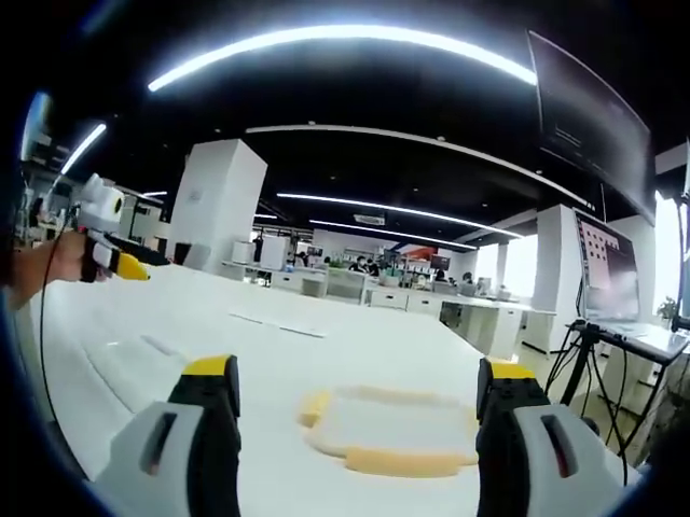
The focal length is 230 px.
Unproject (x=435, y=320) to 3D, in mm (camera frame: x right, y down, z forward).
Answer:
(370, 274, 1014)

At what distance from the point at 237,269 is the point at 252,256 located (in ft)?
1.145

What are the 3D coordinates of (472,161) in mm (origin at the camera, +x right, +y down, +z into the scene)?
(1680, -1484, 2760)

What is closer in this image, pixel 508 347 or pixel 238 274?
pixel 508 347

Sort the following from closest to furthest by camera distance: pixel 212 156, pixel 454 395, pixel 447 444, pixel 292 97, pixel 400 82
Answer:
pixel 447 444 < pixel 454 395 < pixel 400 82 < pixel 292 97 < pixel 212 156

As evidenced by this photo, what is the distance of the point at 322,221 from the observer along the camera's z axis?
5225 millimetres

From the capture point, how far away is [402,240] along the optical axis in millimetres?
5139

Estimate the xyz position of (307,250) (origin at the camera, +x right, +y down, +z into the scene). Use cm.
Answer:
(-115.2, -29.2, 522.9)

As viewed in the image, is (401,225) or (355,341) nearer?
(355,341)

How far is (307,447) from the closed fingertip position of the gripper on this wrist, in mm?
149

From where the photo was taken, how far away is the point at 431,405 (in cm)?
27.7

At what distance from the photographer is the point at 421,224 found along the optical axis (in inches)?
201.60

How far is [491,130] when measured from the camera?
6.653ft

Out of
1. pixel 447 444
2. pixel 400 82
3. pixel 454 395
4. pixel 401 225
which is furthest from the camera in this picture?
pixel 401 225

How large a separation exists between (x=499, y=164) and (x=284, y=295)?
325.9 centimetres

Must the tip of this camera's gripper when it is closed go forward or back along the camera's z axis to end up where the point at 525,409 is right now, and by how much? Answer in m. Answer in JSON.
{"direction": "back", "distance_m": 0.076}

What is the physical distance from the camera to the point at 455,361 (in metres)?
0.477

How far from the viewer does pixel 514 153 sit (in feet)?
7.375

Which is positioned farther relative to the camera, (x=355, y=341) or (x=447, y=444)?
(x=355, y=341)

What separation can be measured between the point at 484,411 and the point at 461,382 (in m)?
0.356

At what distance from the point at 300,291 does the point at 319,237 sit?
2.851m

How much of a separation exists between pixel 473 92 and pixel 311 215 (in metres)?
4.322

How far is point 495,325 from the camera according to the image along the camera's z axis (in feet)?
7.766

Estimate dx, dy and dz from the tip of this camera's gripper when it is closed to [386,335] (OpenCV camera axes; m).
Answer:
(0.077, 0.164, 0.532)

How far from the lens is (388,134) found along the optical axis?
2.562 meters

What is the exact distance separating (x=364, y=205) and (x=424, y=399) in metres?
5.042

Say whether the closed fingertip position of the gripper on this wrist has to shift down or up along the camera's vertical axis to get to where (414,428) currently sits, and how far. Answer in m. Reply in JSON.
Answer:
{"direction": "down", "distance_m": 0.150}
